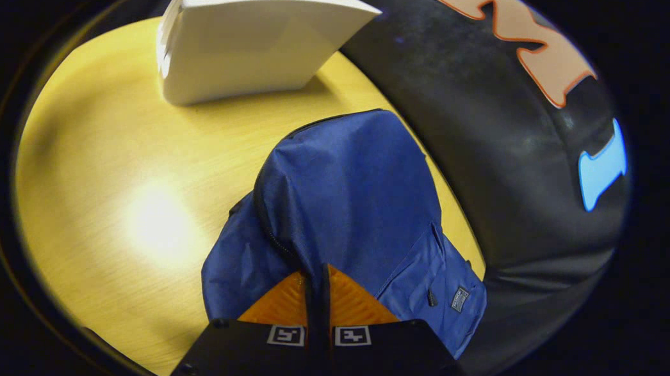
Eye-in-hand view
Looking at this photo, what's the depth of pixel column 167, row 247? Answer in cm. Its depth is about 12.2 centimeters.
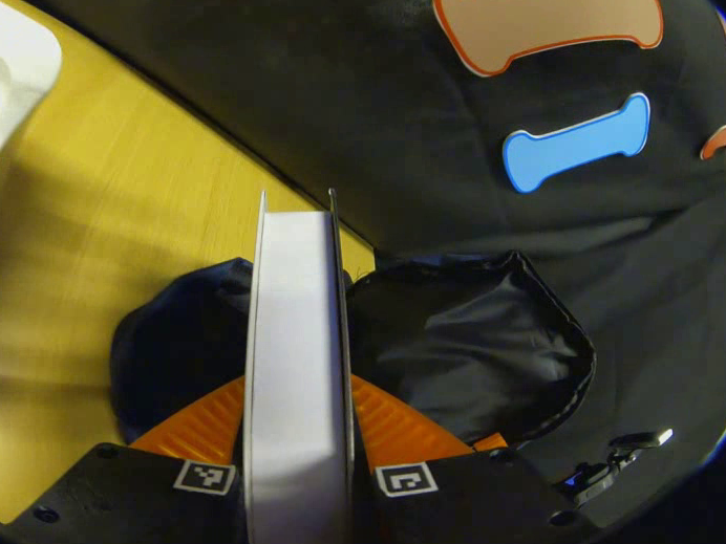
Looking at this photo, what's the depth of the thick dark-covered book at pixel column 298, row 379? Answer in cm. Its depth is about 11.1 centimeters.
